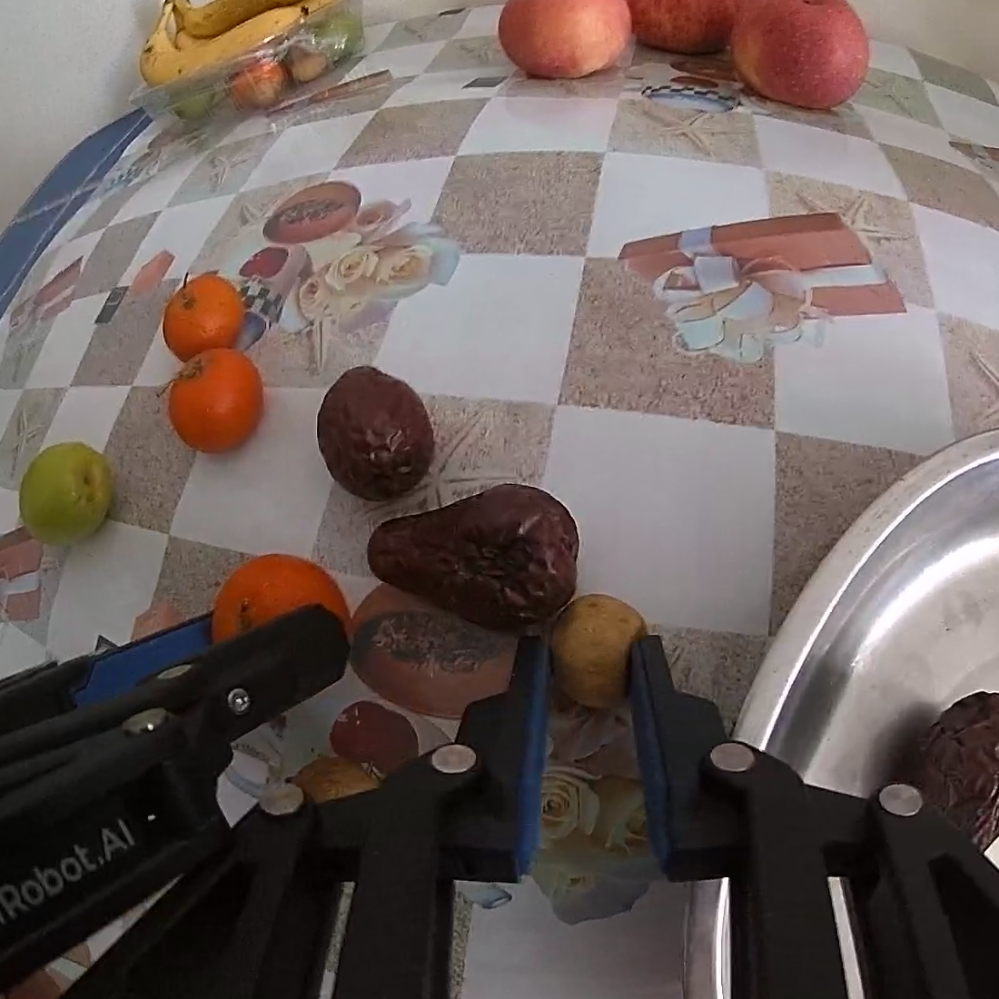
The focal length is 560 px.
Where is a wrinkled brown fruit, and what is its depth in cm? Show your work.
Location: (496, 556)
Opposite edges: (458, 501), (500, 630)
Apparent span = sqrt((500 - 458)**2 + (630 - 501)**2) = 136 px
True span ~ 3.2 cm
Depth = focal length * true span / apparent span = 560 * 3.2 / 136 = 13.2 cm
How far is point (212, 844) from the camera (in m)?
0.06
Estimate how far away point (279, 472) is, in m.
0.17
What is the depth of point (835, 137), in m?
0.21
